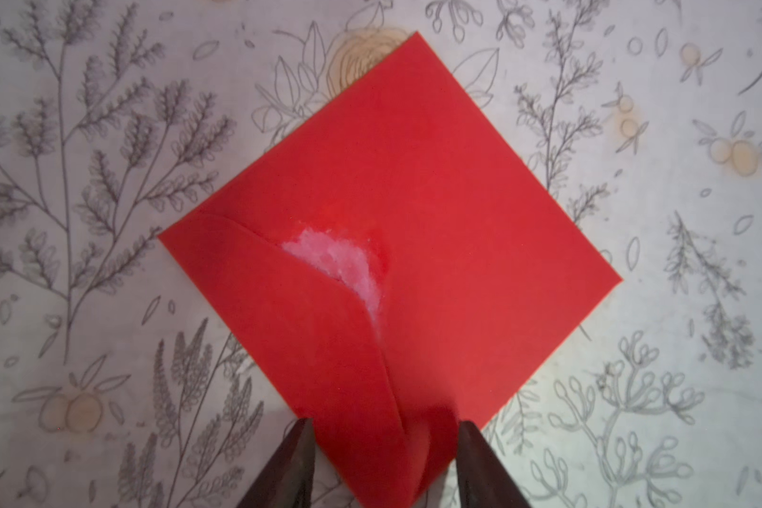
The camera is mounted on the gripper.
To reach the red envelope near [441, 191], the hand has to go right.
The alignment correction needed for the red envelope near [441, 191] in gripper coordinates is 1.5 cm to the right and 5.8 cm up.
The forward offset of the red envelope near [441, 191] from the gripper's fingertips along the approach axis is 3.6 cm.
